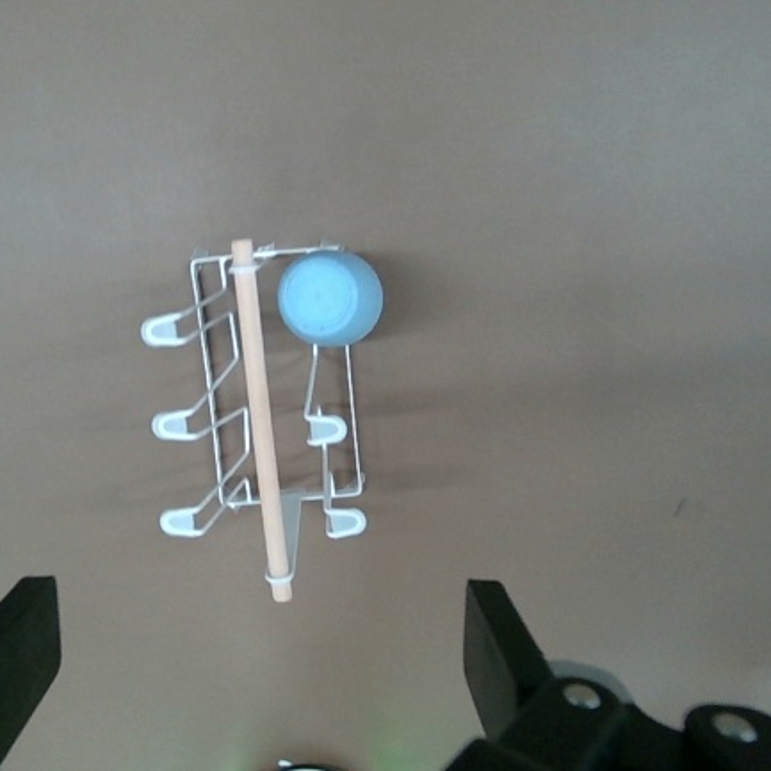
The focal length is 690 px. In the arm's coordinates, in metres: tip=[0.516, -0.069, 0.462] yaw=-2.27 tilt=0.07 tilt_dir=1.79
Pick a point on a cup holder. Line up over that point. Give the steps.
Cup holder: at (328, 431)
Where the gripper would land: (316, 354)
Gap right in the picture ≈ 0.012 m
Gap up in the picture ≈ -0.032 m
Picture right, in the arm's axes = (cos(yaw), sin(yaw)) = (cos(-2.27), sin(-2.27)) = (-0.644, -0.765)
Picture up, in the arm's axes = (-sin(yaw), cos(yaw)) = (0.765, -0.644)
Move = gap right × picture right + gap up × picture up = 0.012 × (-0.644, -0.765) + (-0.032) × (0.765, -0.644) = (-0.032, 0.011) m
New position = tip + move = (0.516, -0.069) + (-0.032, 0.011) = (0.484, -0.058) m
Length of the move = √((-0.032)² + 0.011²) = 0.034 m
Lined up to begin with (within 0.02 m)? 0.034 ≥ 0.02, so no
